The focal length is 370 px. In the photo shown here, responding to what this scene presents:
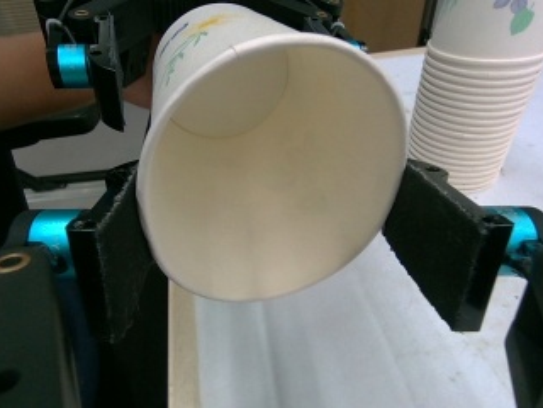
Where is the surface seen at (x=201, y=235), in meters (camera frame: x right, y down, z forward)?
(-0.019, 0.009, 0.101)

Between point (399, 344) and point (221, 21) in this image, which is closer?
point (221, 21)

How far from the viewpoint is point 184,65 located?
0.076m

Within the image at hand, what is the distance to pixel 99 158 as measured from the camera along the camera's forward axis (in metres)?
1.567

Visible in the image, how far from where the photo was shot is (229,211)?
0.377 feet

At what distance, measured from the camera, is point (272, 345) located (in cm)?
19.8

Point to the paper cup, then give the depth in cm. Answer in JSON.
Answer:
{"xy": [274, 160], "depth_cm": 13.1}

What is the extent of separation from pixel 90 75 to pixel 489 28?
22.7 cm

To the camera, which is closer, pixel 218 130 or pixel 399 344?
pixel 218 130

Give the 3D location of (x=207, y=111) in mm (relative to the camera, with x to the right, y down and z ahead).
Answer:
(-24, -35, 136)

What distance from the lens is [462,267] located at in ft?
0.249

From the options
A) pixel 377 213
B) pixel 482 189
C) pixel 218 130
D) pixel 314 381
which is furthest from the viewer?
pixel 482 189

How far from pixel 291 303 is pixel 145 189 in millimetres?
160

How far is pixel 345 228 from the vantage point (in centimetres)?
10.5

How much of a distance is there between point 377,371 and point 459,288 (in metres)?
0.127

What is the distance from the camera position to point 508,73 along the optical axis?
24.0 centimetres

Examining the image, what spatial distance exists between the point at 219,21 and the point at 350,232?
0.210ft

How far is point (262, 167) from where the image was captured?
0.132 meters
